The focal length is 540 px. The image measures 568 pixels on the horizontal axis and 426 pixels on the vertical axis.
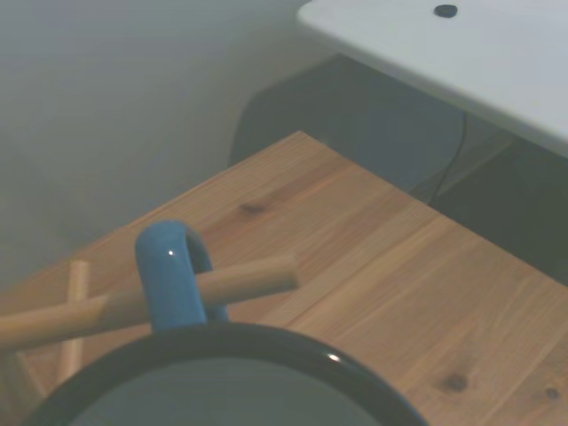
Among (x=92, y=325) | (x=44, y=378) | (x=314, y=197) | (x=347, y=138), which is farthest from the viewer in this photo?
(x=347, y=138)

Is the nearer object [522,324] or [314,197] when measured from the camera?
[522,324]

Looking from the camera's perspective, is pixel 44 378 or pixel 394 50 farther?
pixel 394 50

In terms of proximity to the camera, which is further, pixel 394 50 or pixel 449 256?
pixel 394 50

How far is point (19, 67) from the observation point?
648mm

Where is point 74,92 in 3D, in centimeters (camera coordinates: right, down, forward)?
(-26.7, -15.8, 70.5)

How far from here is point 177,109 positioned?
81.7cm

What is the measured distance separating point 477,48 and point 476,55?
1.8 centimetres

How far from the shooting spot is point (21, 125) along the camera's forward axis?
2.248ft

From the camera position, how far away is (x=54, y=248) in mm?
815

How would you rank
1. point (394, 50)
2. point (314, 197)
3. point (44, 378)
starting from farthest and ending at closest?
1. point (394, 50)
2. point (314, 197)
3. point (44, 378)

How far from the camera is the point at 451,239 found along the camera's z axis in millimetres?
450

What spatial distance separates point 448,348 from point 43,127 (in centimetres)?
56.9

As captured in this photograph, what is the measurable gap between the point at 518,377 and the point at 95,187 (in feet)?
2.071

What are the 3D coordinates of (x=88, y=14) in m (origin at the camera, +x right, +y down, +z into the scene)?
(-0.234, -0.243, 0.665)

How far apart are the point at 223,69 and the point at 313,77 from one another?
0.650 ft

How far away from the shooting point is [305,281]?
16.67 inches

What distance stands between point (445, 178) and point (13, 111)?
114.2cm

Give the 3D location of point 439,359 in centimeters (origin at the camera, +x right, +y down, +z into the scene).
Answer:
(10.6, 9.8, 37.2)

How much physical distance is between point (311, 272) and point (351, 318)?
5.1cm

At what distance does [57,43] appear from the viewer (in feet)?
2.164

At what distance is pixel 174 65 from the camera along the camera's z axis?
0.774 meters

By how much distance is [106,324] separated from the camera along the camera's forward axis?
0.144 m
